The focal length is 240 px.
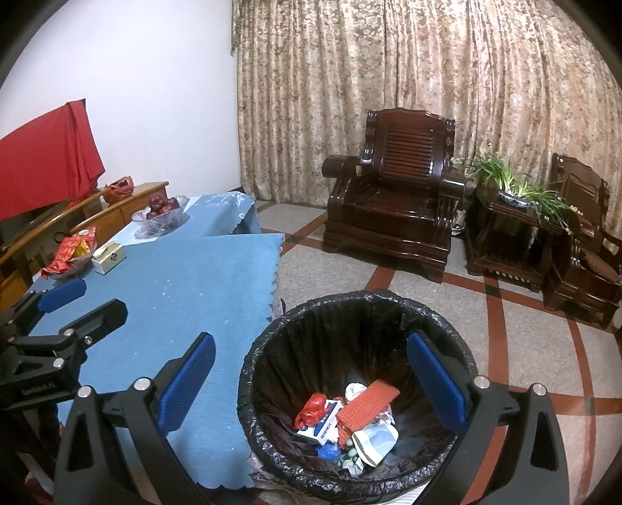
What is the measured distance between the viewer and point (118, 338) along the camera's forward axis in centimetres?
36.7

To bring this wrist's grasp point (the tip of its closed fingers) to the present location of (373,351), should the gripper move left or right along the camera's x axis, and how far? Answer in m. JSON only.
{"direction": "right", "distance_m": 0.123}

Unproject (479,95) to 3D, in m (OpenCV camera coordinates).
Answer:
(1.285, -1.285, 1.115)

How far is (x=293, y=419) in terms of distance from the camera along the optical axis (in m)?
0.394

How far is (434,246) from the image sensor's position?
1196mm

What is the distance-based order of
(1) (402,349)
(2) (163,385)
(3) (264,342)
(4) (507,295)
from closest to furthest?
(2) (163,385), (3) (264,342), (1) (402,349), (4) (507,295)

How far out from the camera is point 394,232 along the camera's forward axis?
1.304 m

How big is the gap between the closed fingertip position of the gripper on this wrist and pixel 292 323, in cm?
26.4

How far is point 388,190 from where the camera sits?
1698 millimetres

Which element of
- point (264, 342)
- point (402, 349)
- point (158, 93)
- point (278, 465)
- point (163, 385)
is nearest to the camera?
point (163, 385)

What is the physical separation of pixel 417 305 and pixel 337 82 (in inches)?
85.66

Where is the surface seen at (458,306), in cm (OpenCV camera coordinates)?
(79.5, 22.3, 109.3)

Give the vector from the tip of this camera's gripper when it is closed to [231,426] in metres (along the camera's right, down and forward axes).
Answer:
(-0.106, 0.179, 0.122)

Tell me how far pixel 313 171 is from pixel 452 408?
2432 millimetres

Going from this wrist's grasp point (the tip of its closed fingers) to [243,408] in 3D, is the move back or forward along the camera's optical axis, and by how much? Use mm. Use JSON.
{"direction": "forward", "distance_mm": 123}

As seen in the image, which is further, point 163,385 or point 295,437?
point 295,437

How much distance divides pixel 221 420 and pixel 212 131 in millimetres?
2621

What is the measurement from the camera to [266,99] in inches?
81.24

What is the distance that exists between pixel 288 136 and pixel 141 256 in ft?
6.627

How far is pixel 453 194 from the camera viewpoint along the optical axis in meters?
1.030

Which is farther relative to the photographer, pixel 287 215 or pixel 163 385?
pixel 287 215

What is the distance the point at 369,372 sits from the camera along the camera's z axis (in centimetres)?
47.3

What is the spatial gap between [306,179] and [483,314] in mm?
2004

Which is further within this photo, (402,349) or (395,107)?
(395,107)

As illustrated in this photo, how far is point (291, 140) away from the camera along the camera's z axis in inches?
86.39

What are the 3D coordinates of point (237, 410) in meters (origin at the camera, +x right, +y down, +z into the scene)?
(-0.095, 0.188, 0.256)

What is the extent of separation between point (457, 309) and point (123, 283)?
1431 millimetres
